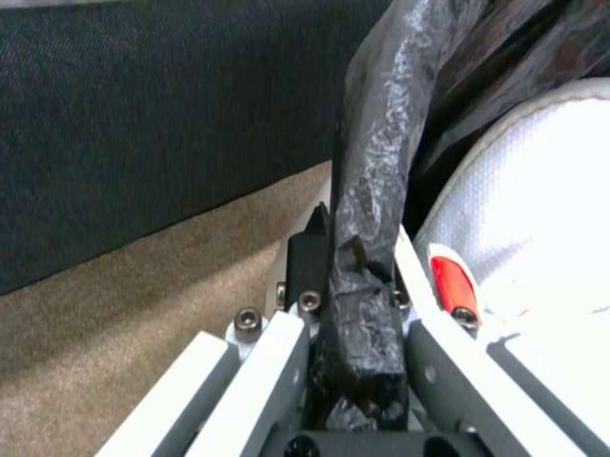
Work out how much farther the point at 154,300 lies from the camera than the point at 506,278 does.
22.1 centimeters
What's the range from the camera to the point at 65,357?
35.1 centimeters
What's the distance to the point at 177,40 from the camera position?
14.8 centimeters
Which is farther from the spot the photo was taken from, the point at 211,127 or the point at 255,271?
The point at 255,271
Depth of the point at 83,394 from the viewer?
34.6 centimeters
